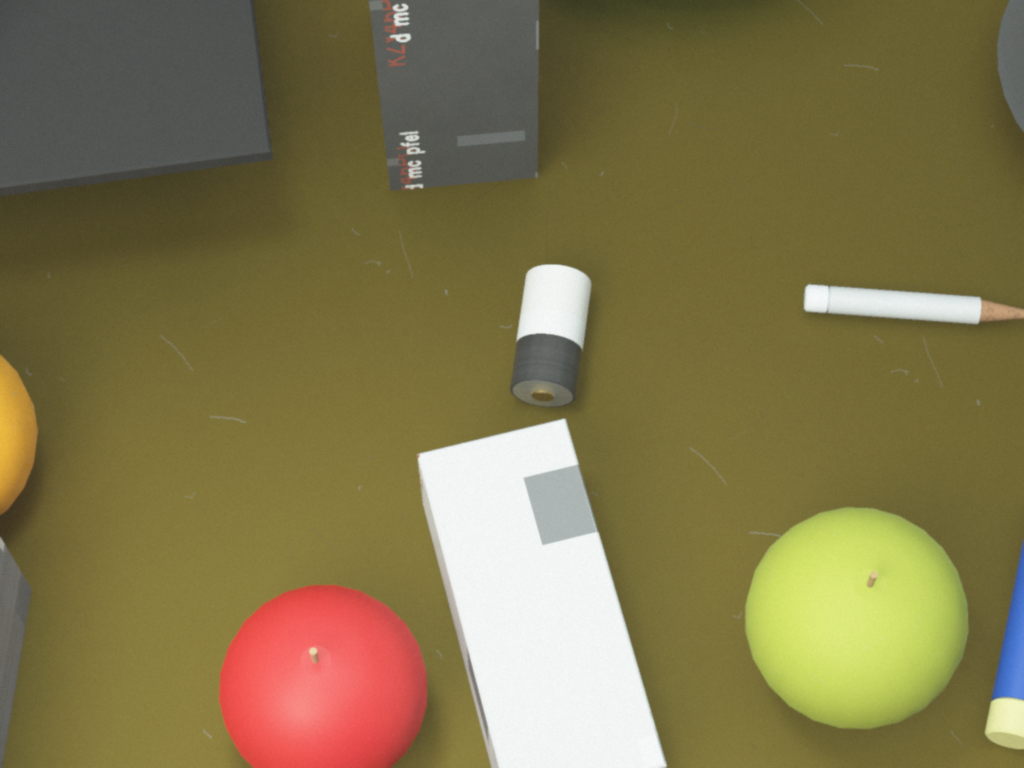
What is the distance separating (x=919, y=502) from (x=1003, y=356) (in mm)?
72

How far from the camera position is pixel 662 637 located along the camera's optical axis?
858 millimetres

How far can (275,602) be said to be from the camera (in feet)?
2.646

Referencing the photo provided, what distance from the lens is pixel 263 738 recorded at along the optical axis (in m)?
0.786

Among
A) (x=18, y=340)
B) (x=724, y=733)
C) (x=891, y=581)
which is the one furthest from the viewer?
(x=18, y=340)

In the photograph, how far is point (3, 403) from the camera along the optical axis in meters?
0.834

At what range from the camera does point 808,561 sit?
2.620 feet

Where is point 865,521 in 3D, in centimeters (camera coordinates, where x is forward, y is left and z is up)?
(80.7, -12.5, -4.9)

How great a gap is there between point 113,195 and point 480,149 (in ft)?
0.504

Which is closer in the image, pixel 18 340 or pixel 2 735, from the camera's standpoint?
pixel 2 735

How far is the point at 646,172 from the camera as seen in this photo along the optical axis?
94.0 centimetres

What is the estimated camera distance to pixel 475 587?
2.665ft

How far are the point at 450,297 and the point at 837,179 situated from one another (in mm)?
167

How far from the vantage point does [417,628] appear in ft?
2.822

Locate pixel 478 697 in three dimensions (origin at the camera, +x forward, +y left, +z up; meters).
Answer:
(0.813, 0.012, -0.111)

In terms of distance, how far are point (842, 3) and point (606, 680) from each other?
0.336 metres

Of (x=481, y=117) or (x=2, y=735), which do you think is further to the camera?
(x=481, y=117)

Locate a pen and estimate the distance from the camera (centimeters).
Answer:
[906, 305], 90.3 centimeters
